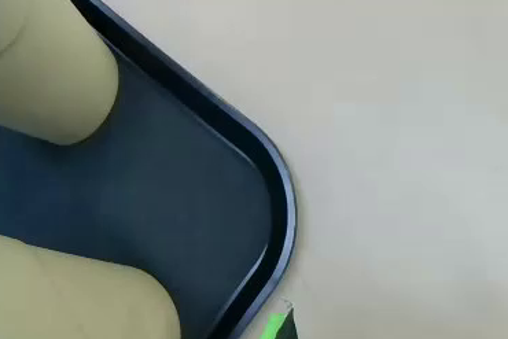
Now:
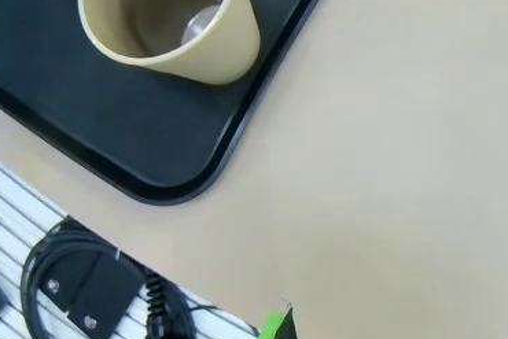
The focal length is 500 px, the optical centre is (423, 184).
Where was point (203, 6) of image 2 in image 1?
hidden
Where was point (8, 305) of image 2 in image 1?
out of view
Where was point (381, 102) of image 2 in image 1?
out of view
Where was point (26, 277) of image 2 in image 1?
out of view
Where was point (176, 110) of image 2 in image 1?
out of view
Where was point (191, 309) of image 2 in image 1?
out of view
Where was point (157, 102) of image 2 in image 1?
out of view
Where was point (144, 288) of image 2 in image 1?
out of view
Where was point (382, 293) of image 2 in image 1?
out of view
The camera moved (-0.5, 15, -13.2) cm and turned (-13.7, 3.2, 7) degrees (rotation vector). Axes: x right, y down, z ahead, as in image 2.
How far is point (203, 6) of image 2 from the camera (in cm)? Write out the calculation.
Match in image 1: hidden, so can't triangulate
Depth by eye ~ 33.9 cm
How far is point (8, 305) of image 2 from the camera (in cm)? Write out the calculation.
Match in image 1: out of view, so can't triangulate
Depth by eye ~ 45.6 cm
